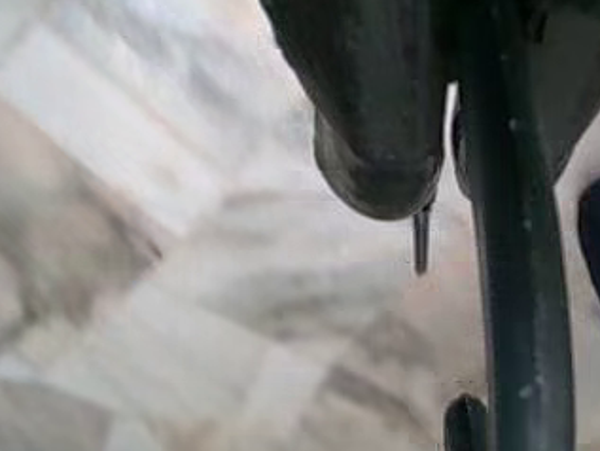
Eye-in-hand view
| nearer the camera, the spot at (59, 355) or the spot at (110, 220) | the spot at (110, 220) |
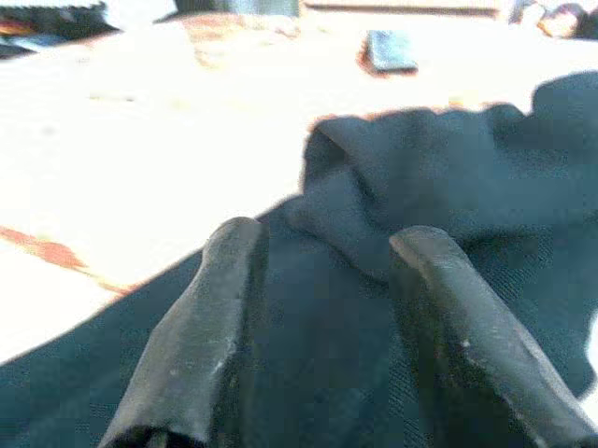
| nearer the camera, the spot at (260, 174) or the spot at (439, 284) | the spot at (439, 284) |
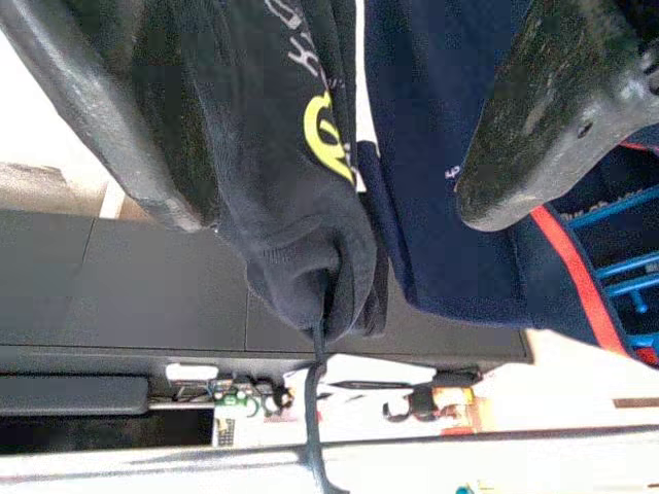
| nearer the camera, the spot at (181, 148) or the spot at (441, 400) | the spot at (181, 148) |
